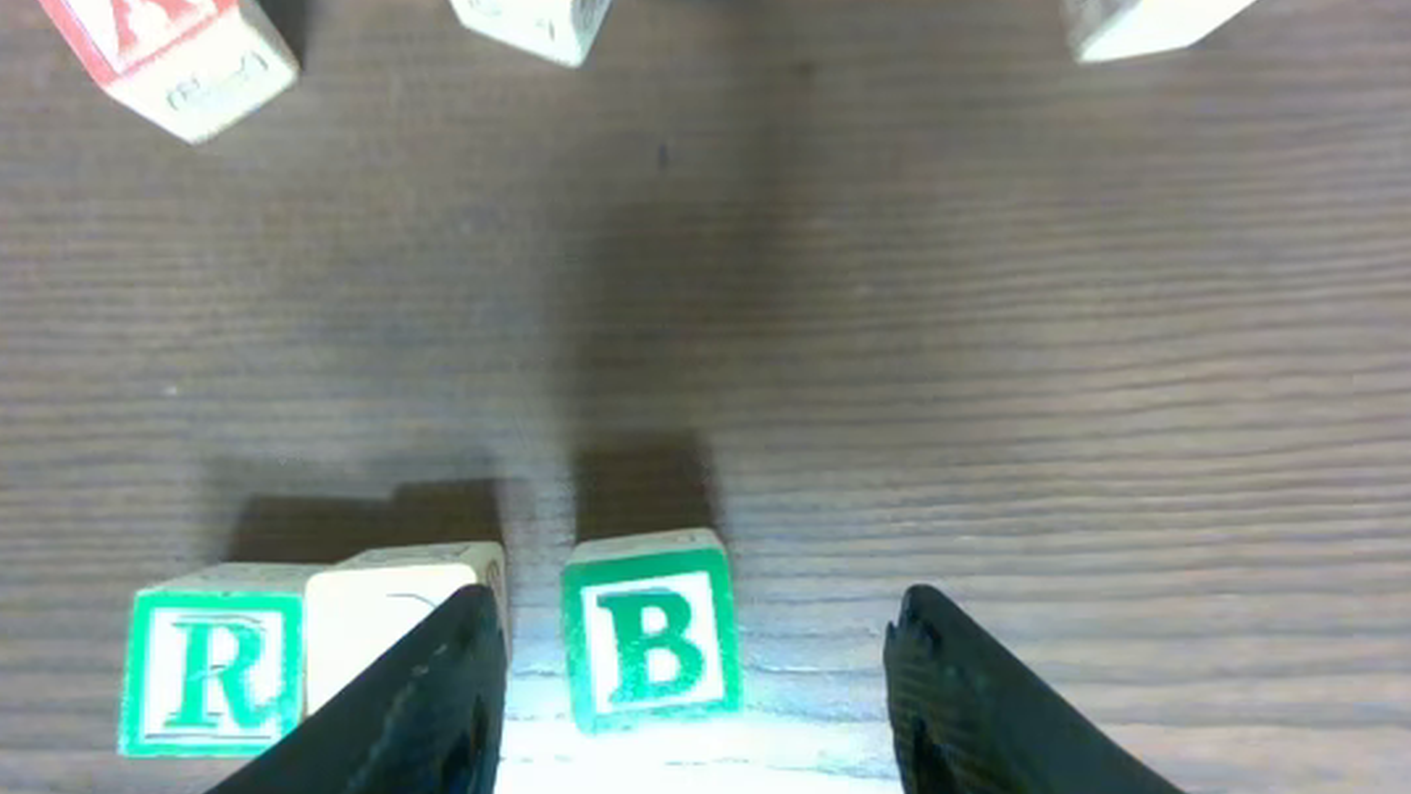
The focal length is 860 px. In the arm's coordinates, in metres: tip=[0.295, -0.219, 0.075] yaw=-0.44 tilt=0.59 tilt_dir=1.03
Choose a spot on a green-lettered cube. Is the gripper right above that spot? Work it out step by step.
Green-lettered cube: pixel (647, 582)
Going straight down, the gripper lands at: (659, 565)
Error right in the image ≈ -0.003 m
Error up in the image ≈ -0.003 m
Image right, in the arm's axes = (cos(yaw), sin(yaw)) = (cos(-0.44), sin(-0.44)) = (0.905, -0.426)
Image up, in the arm's axes = (-sin(yaw), cos(yaw)) = (0.426, 0.905)
Move = error right * image right + error up * image up = -0.003 * (0.905, -0.426) + (-0.003) * (0.426, 0.905) = (-0.004, -0.001) m
New position = tip + move = (0.295, -0.219) + (-0.004, -0.001) = (0.291, -0.220) m
Length of the move = sqrt((-0.004)^2 + (-0.001)^2) = 0.004 m
Lined up (within 0.02 m)? 0.004 < 0.02, so yes
